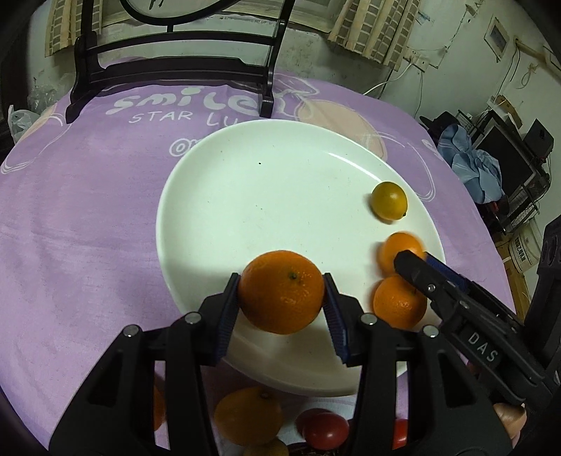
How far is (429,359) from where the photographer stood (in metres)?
0.047

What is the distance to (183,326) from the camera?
6.7 centimetres

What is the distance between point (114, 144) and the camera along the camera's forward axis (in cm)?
17.8

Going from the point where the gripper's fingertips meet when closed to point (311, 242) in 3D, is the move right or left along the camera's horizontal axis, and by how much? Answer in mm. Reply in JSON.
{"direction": "right", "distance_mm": 26}

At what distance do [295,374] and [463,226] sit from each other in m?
0.339

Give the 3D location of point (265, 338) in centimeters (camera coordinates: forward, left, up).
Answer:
(11.6, 0.9, -7.0)

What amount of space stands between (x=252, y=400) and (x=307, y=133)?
244mm

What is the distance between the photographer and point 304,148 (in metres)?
0.229

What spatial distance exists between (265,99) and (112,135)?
0.214 m

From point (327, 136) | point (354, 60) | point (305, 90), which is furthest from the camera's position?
point (354, 60)

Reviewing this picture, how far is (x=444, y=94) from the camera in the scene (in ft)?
2.695

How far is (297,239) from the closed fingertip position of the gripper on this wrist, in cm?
4.9

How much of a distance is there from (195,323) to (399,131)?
0.454 meters

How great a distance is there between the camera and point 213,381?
0.100 meters

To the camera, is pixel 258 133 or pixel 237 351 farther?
pixel 258 133

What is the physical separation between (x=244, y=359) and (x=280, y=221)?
113 mm

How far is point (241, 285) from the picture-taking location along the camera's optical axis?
0.102m

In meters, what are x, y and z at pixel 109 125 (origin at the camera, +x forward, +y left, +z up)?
(0.192, 0.221, 0.126)

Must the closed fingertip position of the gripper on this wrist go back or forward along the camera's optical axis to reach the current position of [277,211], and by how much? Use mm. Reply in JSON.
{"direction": "forward", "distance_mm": 52}

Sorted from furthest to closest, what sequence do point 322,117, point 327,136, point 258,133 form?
point 322,117
point 327,136
point 258,133

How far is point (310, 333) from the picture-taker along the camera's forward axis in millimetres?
128

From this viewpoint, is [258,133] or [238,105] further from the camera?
[238,105]

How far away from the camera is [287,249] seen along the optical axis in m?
0.164

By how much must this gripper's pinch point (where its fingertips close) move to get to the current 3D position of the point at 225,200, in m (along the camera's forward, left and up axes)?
(0.042, 0.044, 0.053)

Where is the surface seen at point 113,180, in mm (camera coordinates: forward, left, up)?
(156, 159, 40)

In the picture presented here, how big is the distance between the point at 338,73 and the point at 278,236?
0.984 metres

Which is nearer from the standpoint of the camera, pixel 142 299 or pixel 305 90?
pixel 142 299
